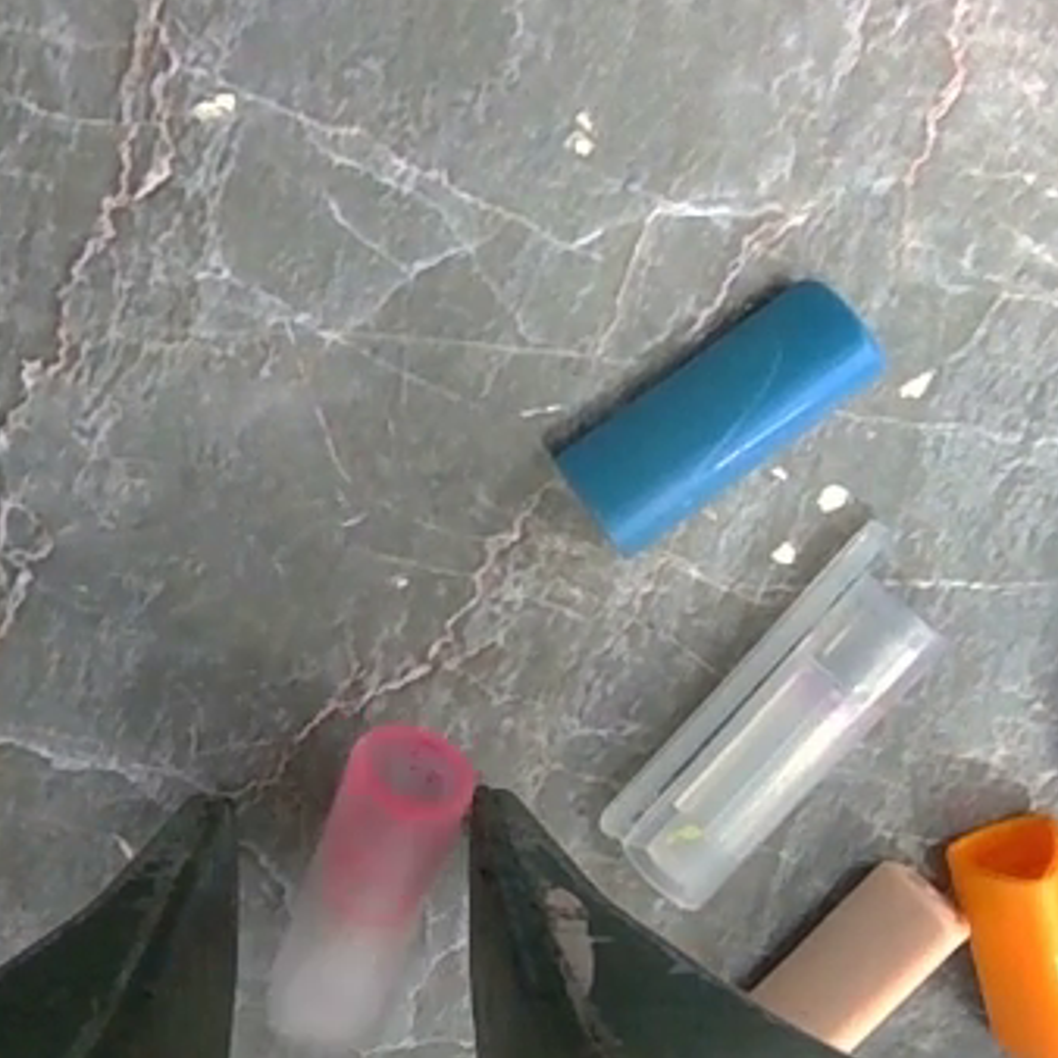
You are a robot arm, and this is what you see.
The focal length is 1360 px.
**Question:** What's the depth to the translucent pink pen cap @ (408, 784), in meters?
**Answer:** 0.148 m from the camera.

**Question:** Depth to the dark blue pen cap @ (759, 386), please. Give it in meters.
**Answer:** Somewhere near 0.125 m.

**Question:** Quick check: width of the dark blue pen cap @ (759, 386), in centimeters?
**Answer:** 1.2 cm wide.

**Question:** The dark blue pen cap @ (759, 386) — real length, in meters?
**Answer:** Looks like 0.030 m.

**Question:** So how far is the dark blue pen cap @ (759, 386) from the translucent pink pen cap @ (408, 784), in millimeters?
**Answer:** 55 mm or so.

